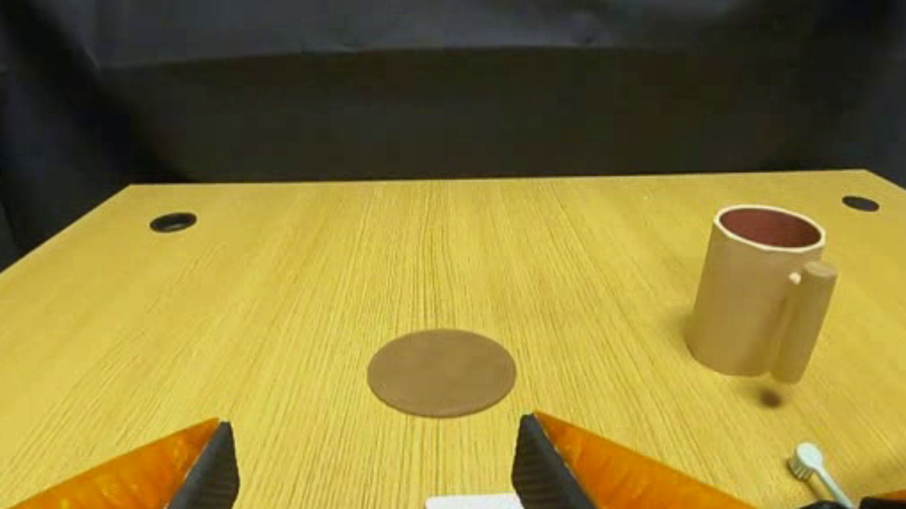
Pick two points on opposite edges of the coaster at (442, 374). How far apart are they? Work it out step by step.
Real span ≈ 9.5 cm
Edges: (365, 374), (517, 374)
Apparent span = 517 − 365 = 152 px
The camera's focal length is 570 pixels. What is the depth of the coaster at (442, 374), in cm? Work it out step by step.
Depth = focal length × real span ÷ apparent span = 570 × 9.5 ÷ 152 = 35.6 cm
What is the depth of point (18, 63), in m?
0.65
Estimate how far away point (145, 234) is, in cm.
58.2
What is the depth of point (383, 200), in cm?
65.9
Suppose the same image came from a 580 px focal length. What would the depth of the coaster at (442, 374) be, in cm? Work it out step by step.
Depth = focal length × real span ÷ apparent span = 580 × 9.5 ÷ 152 = 36.2 cm
